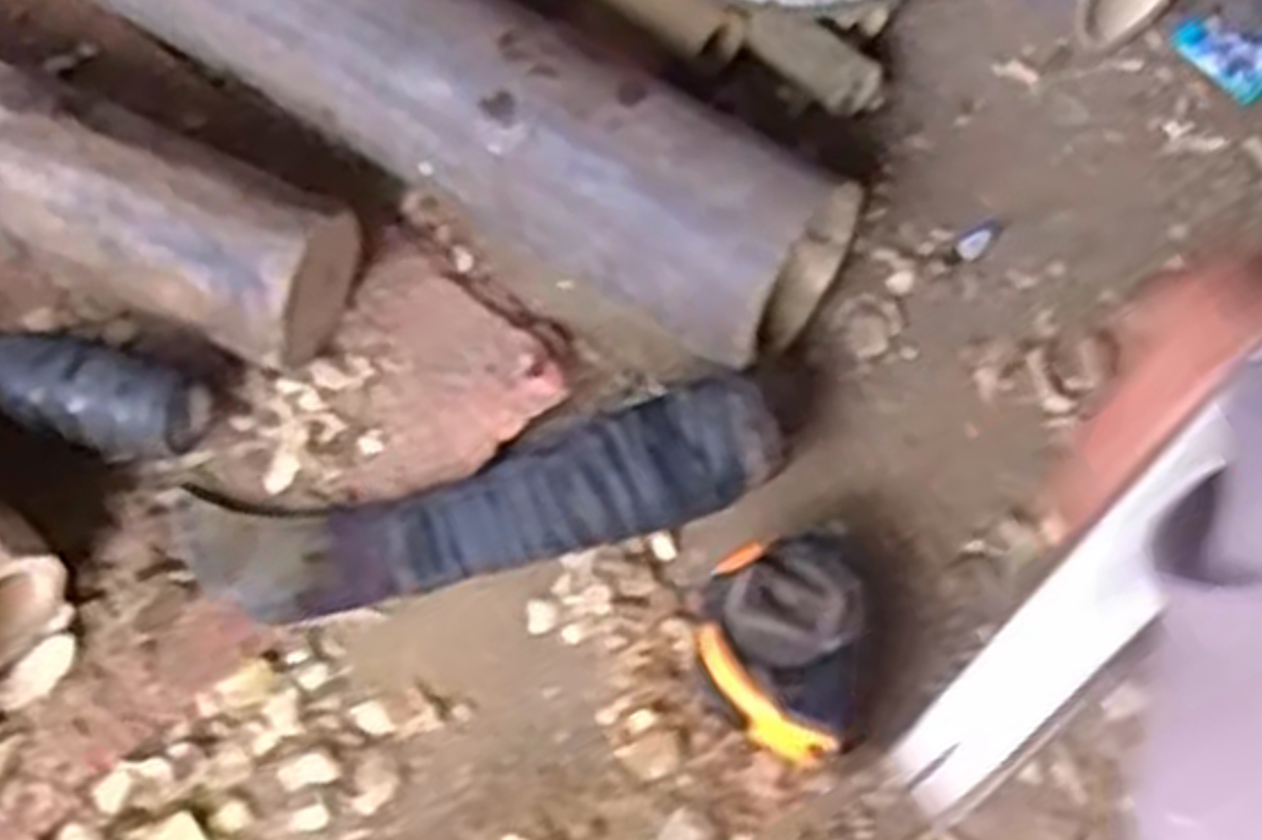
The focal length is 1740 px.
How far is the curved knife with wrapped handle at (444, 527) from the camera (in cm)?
60.5
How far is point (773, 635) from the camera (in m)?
0.568
